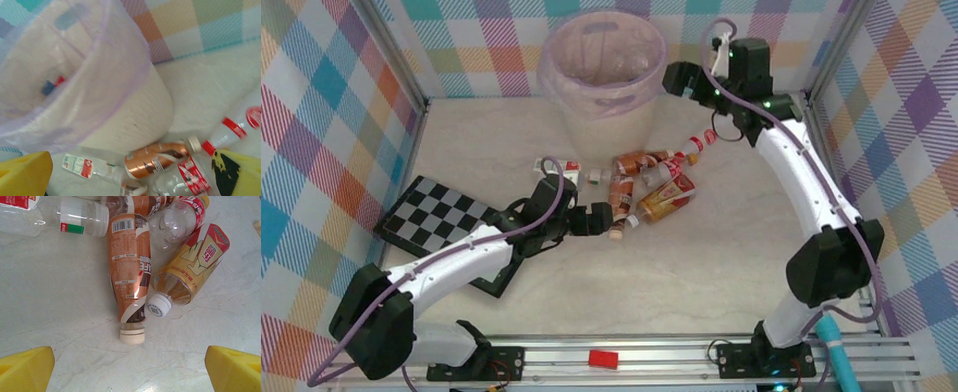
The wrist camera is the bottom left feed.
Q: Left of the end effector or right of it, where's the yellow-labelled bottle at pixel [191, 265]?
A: right
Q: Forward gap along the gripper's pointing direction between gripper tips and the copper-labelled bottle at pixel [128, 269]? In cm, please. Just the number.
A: 11.8
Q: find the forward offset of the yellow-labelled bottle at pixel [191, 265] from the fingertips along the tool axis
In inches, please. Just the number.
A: 5.8
